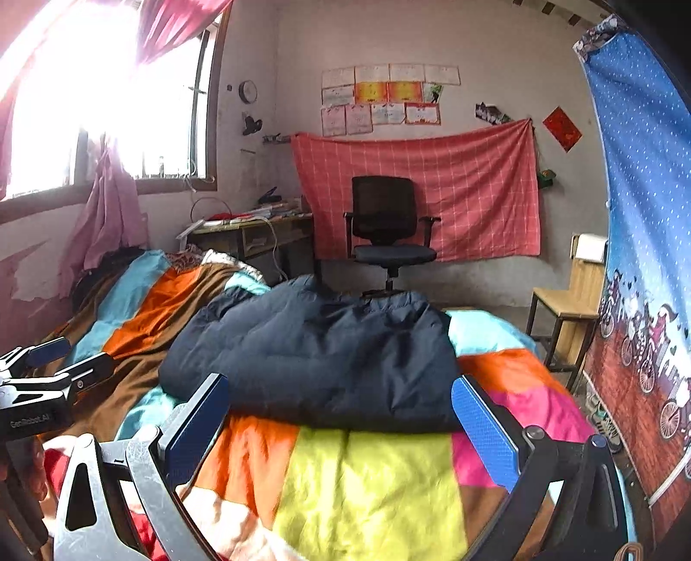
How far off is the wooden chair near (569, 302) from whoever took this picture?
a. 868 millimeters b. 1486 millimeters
a
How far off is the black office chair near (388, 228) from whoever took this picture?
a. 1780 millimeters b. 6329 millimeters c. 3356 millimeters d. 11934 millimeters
a
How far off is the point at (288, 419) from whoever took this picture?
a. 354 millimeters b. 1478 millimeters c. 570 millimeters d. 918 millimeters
a
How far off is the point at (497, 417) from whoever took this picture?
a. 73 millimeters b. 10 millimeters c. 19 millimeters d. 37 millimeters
a
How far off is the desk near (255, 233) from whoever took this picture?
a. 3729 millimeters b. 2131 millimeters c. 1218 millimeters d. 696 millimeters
c
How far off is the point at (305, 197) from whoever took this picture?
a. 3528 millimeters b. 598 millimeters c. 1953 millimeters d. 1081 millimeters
c
